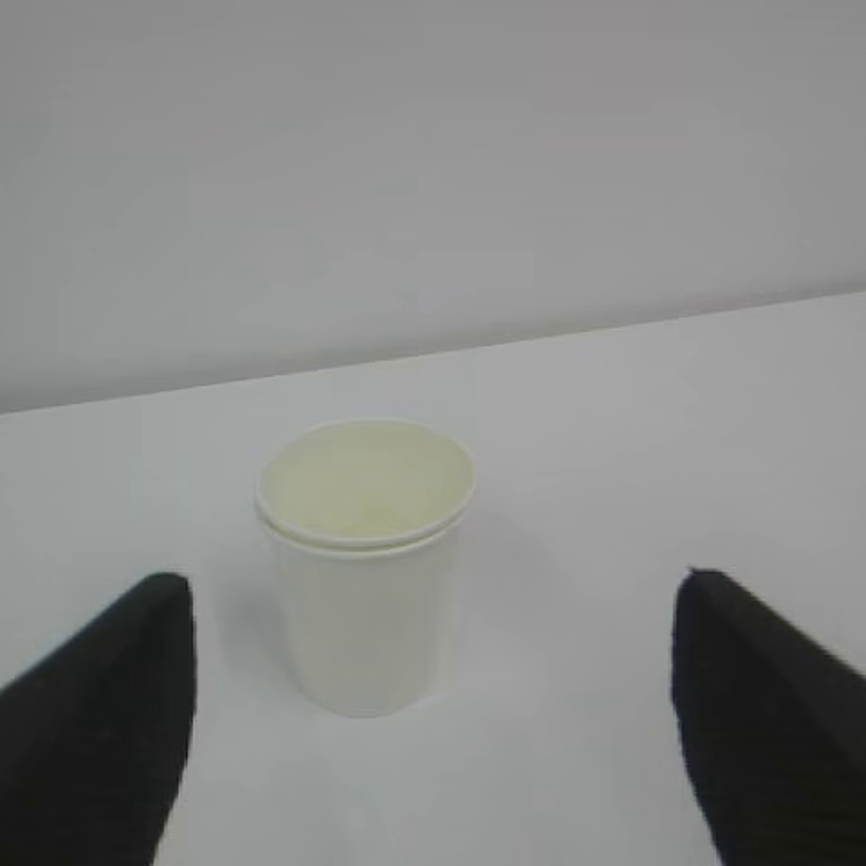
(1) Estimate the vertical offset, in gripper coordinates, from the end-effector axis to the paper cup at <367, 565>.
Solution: It's 69 mm down in the gripper's frame.
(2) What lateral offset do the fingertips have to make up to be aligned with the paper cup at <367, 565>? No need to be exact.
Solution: I'd say 19 mm left.
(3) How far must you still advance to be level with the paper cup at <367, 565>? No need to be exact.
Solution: Approx. 131 mm.
